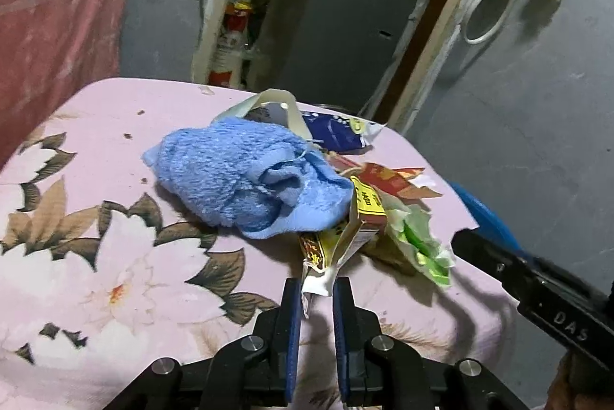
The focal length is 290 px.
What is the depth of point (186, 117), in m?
0.248
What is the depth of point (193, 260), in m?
0.141
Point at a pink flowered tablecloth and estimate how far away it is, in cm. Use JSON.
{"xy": [76, 254], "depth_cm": 11.1}
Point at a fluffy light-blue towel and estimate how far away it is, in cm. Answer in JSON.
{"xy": [246, 178], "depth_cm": 14.1}
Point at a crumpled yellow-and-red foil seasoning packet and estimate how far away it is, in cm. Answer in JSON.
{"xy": [350, 235], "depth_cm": 13.5}
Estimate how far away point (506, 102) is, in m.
0.719
